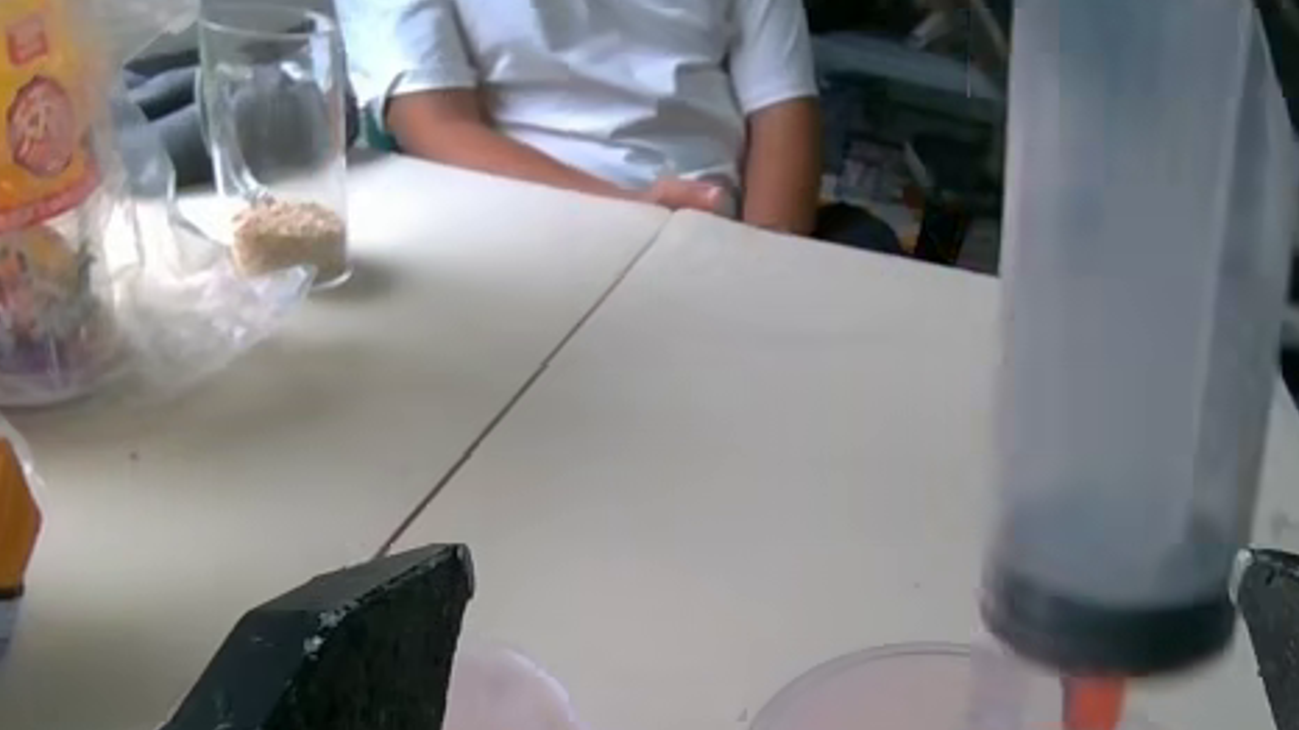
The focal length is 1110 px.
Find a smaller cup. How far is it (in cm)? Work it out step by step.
Position in the image: (274, 59)
Endpoints: (210, 147), (347, 147)
Size in pixels = 347 - 210 = 137 px
Physical size ~ 6.1 cm
Distance = focal length * physical size / size in pixels = 1110 * 6.1 / 137 = 49.4 cm
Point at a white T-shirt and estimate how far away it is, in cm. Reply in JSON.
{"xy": [625, 54], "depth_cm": 93.4}
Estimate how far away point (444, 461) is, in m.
0.44
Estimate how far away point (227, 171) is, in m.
0.51
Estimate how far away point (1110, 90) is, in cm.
13.1
